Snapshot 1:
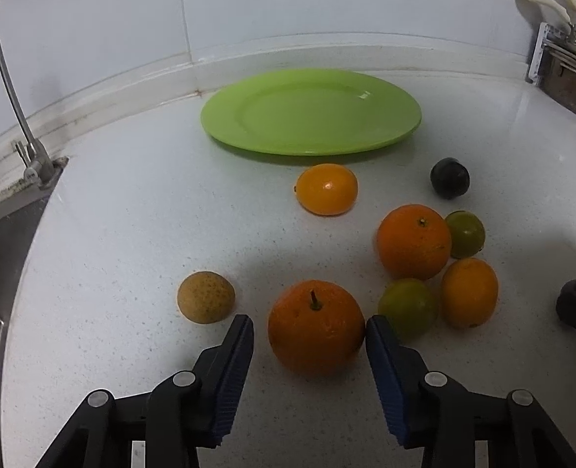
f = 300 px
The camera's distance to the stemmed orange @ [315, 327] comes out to 10 cm.
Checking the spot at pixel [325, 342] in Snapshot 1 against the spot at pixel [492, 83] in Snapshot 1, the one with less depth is the spot at pixel [325, 342] in Snapshot 1.
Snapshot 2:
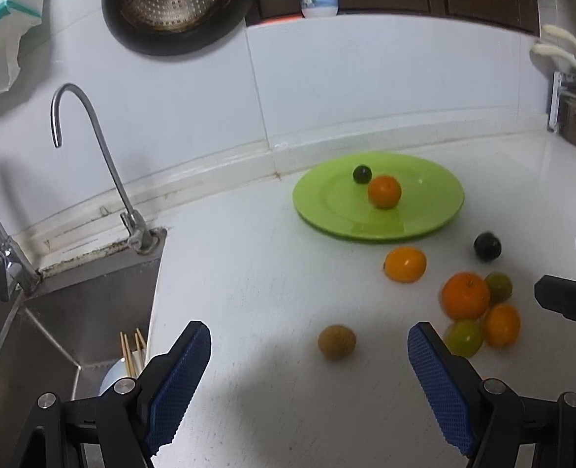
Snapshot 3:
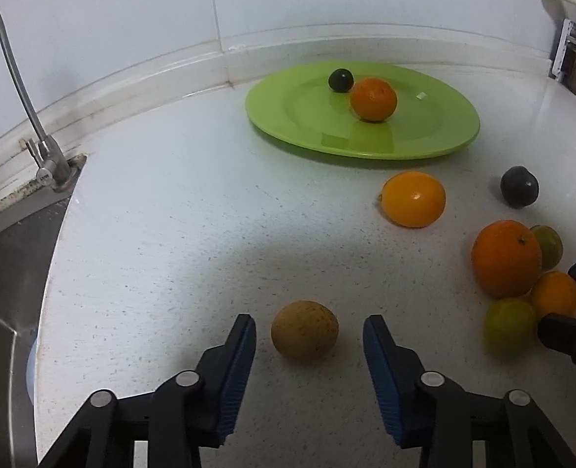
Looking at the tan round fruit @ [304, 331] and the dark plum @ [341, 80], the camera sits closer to the tan round fruit.
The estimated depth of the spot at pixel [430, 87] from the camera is 27 cm.
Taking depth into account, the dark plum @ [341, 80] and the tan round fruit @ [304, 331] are 26 cm apart.
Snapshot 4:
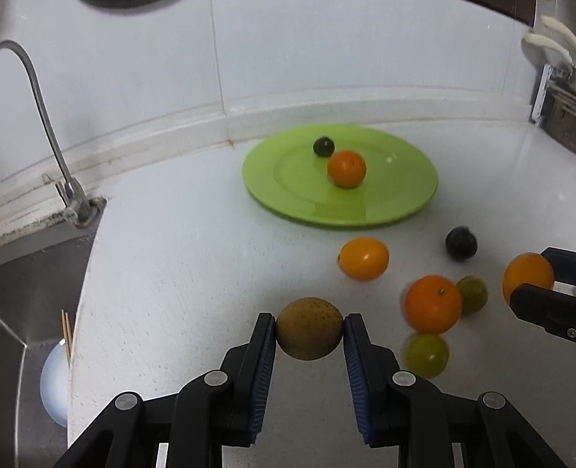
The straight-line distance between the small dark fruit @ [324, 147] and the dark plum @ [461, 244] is 20 cm.
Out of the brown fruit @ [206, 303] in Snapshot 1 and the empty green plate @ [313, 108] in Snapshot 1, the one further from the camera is the empty green plate.
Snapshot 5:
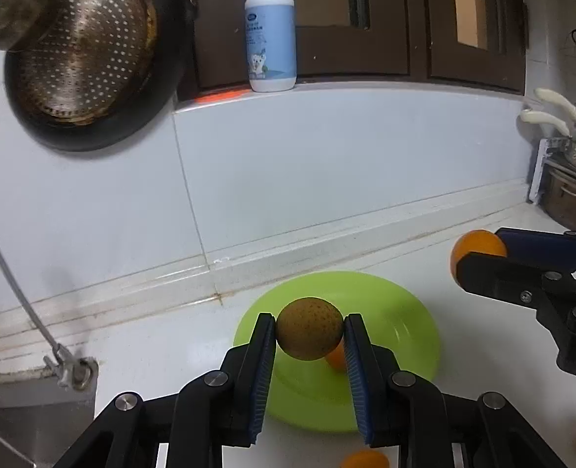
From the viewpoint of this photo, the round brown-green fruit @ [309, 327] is 10 cm away.
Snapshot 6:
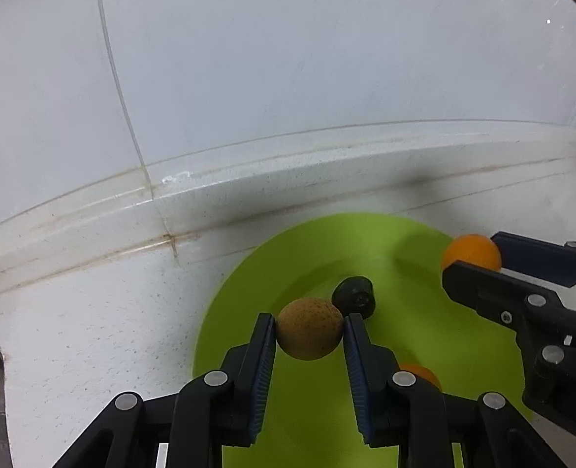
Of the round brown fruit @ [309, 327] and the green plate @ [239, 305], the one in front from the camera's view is the round brown fruit.
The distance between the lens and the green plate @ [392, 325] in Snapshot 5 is 31 cm.
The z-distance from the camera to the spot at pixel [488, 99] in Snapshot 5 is 41 cm.
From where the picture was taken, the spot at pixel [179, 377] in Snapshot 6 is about 16 cm away.
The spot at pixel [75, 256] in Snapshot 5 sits 32 cm from the camera.
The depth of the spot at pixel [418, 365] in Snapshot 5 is 26 cm.
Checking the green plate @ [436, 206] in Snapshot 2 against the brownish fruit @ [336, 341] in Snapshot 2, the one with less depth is the brownish fruit.
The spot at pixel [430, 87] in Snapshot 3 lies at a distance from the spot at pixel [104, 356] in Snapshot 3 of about 36 cm.
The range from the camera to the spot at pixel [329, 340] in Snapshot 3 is 11 cm.
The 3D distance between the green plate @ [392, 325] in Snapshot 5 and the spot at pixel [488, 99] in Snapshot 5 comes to 43 cm.
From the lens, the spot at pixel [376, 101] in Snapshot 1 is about 29 cm away.
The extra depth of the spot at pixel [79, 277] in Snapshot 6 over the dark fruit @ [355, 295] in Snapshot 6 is 3 cm.
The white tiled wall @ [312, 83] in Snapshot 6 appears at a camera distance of 18 cm.
